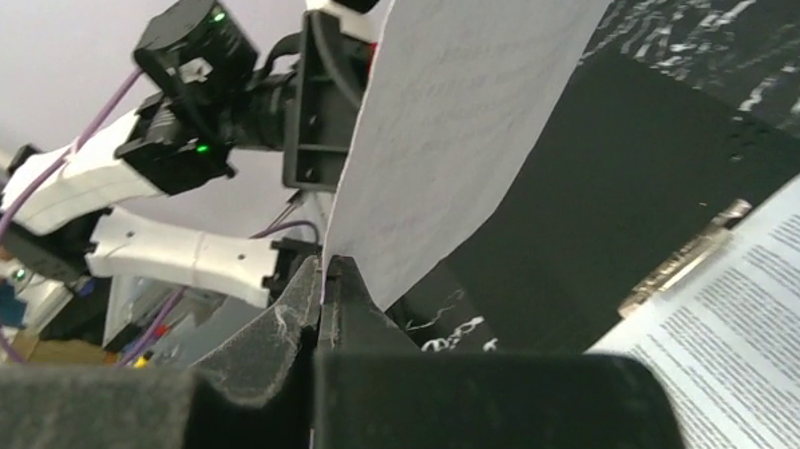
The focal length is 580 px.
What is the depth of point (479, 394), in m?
0.032
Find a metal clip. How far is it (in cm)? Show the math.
Position in the image: (689, 257)
Edge pixels: (621, 316), (749, 204)
Span in pixels = √((749 − 621)² + (316 − 204)²) = 170 px
Real span ≈ 13.6 cm
Distance = focal length × real span / span in pixels = 580 × 13.6 / 170 = 46.4 cm
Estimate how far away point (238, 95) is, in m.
0.401
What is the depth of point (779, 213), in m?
0.448
